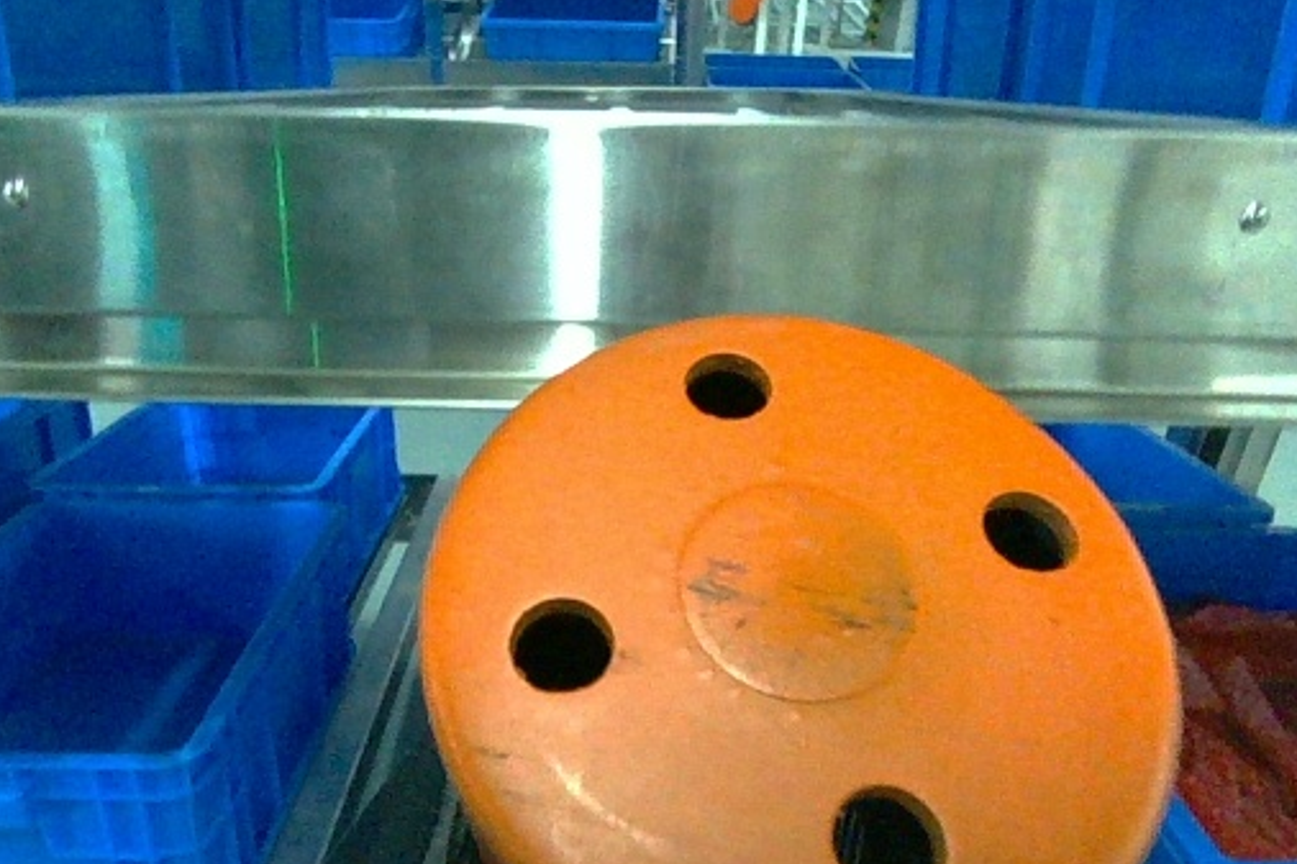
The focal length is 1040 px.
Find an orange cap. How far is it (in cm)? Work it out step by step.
Location: (801, 621)
Edge pixels: (458, 498), (1148, 843)
Apparent span = √((1148 − 458)² + (843 − 498)²) = 771 px
Real span ≈ 4.8 cm
Depth = focal length × real span ÷ apparent span = 1040 × 4.8 ÷ 771 = 6.5 cm
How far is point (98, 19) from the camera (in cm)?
57.0
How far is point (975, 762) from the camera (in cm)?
6.3
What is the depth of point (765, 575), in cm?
6.3
